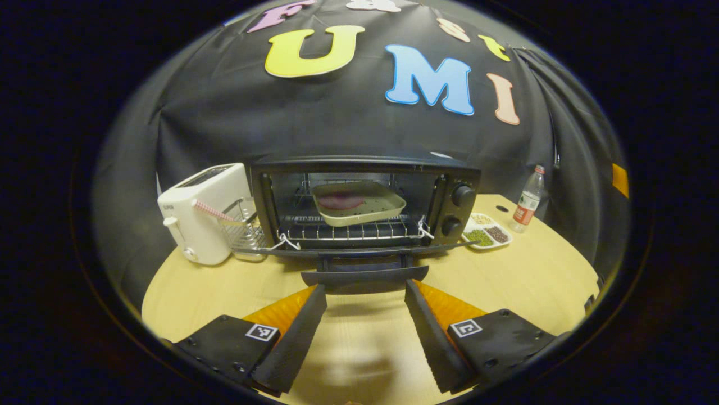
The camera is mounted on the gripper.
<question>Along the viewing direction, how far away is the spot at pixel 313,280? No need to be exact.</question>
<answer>14cm</answer>
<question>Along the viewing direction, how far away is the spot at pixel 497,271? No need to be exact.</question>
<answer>27cm</answer>
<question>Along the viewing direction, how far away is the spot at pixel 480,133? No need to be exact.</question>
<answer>54cm</answer>
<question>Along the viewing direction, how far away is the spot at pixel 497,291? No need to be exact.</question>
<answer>22cm</answer>
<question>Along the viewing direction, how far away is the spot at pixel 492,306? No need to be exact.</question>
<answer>19cm</answer>
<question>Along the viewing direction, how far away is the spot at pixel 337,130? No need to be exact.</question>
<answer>50cm</answer>
